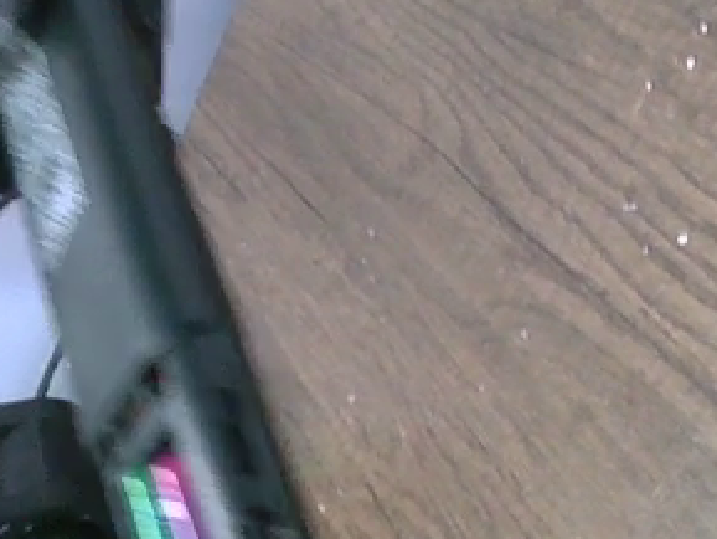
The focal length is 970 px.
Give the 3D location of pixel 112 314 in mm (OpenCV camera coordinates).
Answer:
(-31, 6, 121)

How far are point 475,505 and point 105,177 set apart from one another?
0.289 metres

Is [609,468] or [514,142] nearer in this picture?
[609,468]

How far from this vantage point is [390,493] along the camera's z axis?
1.388 ft

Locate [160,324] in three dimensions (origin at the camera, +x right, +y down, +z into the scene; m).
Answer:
(-0.024, 0.007, 0.113)

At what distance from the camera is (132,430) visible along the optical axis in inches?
4.74

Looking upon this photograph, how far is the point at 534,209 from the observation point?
0.388m

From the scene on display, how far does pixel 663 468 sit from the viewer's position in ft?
1.051

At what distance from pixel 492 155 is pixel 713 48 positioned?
101 millimetres

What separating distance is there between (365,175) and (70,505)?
0.209 meters

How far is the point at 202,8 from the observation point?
679 millimetres

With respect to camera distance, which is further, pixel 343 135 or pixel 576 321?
pixel 343 135

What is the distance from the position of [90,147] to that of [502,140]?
11.81 inches

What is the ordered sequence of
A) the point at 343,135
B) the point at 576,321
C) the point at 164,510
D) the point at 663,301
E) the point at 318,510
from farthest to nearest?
the point at 343,135
the point at 318,510
the point at 576,321
the point at 663,301
the point at 164,510

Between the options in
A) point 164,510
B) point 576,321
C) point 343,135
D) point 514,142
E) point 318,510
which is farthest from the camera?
point 343,135

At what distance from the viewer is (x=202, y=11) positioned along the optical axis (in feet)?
2.233

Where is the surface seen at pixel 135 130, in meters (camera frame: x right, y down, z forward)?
(-0.030, -0.018, 0.127)

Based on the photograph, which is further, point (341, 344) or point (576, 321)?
point (341, 344)

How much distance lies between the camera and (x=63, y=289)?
13.4 cm

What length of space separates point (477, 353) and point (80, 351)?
28.1cm

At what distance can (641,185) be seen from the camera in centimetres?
35.0

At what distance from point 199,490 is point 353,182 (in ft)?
1.271

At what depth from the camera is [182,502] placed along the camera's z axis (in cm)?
11.1
